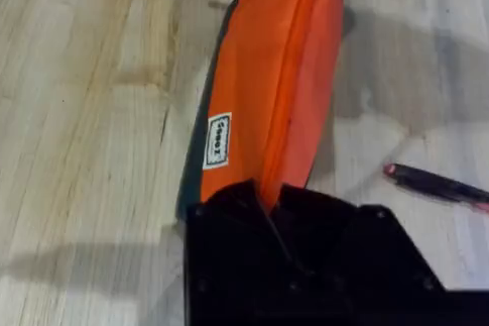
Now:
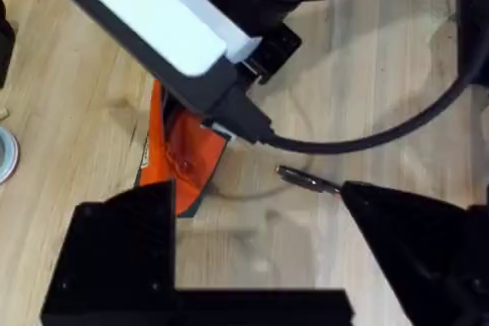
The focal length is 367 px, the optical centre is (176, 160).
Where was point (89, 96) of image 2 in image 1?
[90, 68]
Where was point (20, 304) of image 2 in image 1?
out of view
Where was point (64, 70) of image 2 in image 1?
[48, 30]
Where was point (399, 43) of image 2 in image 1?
out of view
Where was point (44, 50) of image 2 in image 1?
[16, 2]
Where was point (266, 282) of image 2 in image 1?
out of view
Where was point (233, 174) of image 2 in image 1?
[324, 179]
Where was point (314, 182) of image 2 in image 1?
[448, 187]
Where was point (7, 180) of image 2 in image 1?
out of view
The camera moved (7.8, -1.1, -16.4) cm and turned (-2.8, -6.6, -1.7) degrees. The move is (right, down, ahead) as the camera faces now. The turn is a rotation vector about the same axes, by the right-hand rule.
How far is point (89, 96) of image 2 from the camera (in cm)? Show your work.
Match in image 1: (90, 68)
Lens distortion: small
Without the rotation = (90, 68) rotated by (2.8, 6.6, 1.7) degrees = (136, 49)
Shift in x = 136 - 89 = 47 px
Pixels from centre = 136 - 176 = -40 px
Depth = (focal length * move right - pixels from centre * move ahead) / shift = (367 * 7.8 - (-40) * (-16.4)) / 47 = (2862.6 - 656) / 47 = 2206.6 / 47 = 46.9 cm
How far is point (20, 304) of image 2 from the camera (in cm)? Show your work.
Match in image 1: out of view, so can't triangulate
Depth by eye: about 40.2 cm
